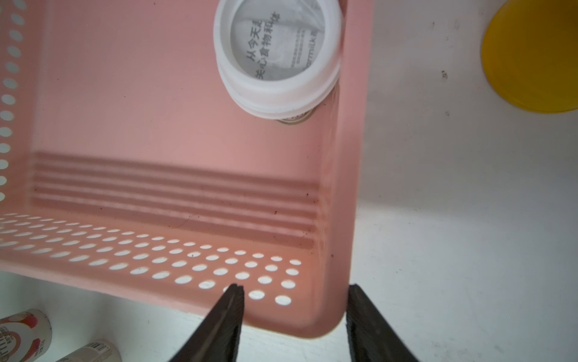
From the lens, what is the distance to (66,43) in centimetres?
21.4

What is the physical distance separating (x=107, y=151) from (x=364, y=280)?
0.886ft

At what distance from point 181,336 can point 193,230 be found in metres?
0.10

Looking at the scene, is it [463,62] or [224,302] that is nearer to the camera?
[224,302]

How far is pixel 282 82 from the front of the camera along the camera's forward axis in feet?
0.34

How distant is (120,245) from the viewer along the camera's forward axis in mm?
153

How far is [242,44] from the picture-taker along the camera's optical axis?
0.351 ft

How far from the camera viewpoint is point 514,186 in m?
0.15

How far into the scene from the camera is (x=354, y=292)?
0.09m

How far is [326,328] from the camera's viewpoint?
8.6 centimetres

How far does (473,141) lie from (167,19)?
11.38 inches

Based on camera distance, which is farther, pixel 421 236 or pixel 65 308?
pixel 65 308

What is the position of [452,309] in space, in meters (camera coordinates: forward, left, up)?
(0.157, -0.126, -0.093)

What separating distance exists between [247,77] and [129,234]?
164 millimetres

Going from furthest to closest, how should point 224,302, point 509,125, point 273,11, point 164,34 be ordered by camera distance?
point 164,34, point 509,125, point 273,11, point 224,302

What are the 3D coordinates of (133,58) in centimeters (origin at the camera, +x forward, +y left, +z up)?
(20.1, 15.6, 11.2)

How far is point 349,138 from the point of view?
87mm
